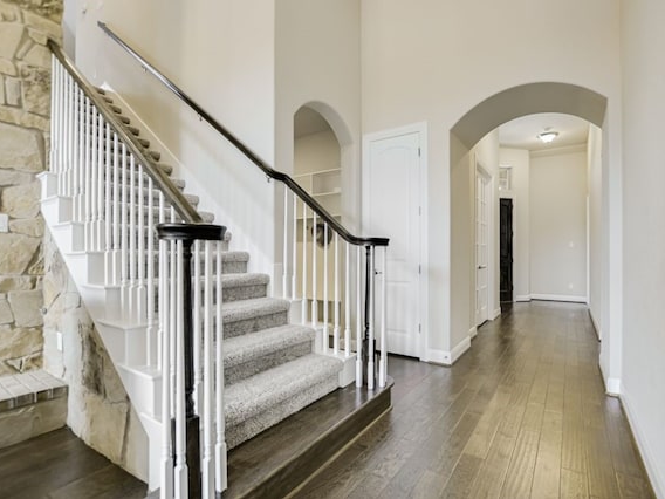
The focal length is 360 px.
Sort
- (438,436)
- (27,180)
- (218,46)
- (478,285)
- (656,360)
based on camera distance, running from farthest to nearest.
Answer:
(478,285), (218,46), (27,180), (438,436), (656,360)

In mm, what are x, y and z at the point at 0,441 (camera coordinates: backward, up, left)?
(-2290, -1171, 2025)

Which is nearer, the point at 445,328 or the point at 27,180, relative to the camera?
the point at 27,180

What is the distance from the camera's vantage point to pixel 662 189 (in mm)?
1617

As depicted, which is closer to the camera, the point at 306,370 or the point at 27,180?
the point at 306,370

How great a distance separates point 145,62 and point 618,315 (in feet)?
15.5

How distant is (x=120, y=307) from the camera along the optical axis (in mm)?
1932

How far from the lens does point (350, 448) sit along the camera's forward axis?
6.69ft

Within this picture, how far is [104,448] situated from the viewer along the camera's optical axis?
2069mm

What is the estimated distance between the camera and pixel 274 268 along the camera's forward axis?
298 cm

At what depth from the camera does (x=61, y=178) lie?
246 cm

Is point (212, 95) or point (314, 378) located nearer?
point (314, 378)

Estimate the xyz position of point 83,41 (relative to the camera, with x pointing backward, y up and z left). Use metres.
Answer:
(-5.36, 2.99, 3.57)

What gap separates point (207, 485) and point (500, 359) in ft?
10.4

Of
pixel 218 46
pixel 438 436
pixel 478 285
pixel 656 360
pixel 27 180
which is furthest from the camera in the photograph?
pixel 478 285

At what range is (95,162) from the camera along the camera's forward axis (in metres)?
2.12

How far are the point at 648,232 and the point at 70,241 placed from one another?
328 centimetres

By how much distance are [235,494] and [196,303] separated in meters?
0.77

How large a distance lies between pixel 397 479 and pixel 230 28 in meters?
3.76

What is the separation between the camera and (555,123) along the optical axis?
19.7 ft

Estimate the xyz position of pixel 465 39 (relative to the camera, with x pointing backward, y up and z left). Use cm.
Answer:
(-342, 203, -129)

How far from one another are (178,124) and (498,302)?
17.8 feet

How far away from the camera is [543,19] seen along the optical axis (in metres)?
3.02
